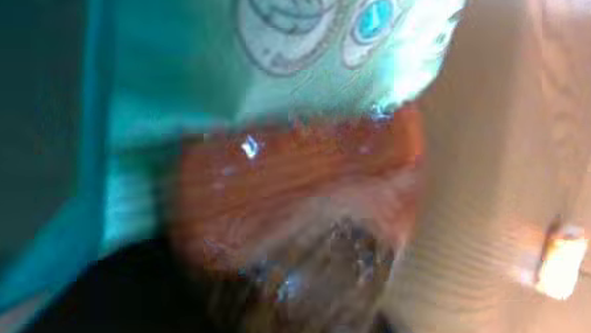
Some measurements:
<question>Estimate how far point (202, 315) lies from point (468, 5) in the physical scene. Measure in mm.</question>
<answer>145 millimeters</answer>
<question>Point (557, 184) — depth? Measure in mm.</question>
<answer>470 millimeters</answer>
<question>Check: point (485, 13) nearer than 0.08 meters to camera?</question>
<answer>no</answer>
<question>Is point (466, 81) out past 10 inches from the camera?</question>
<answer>no</answer>
